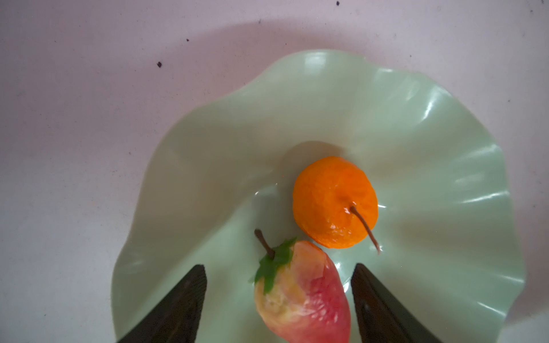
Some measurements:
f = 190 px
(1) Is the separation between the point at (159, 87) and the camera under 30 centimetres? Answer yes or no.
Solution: yes
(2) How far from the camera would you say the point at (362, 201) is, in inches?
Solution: About 5 inches.
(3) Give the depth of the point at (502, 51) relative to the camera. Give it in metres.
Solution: Close to 0.18 metres.
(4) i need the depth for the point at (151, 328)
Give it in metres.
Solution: Around 0.06 metres.
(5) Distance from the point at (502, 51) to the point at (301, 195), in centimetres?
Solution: Close to 24 centimetres.
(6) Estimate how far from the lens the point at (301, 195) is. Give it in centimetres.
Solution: 12 centimetres.
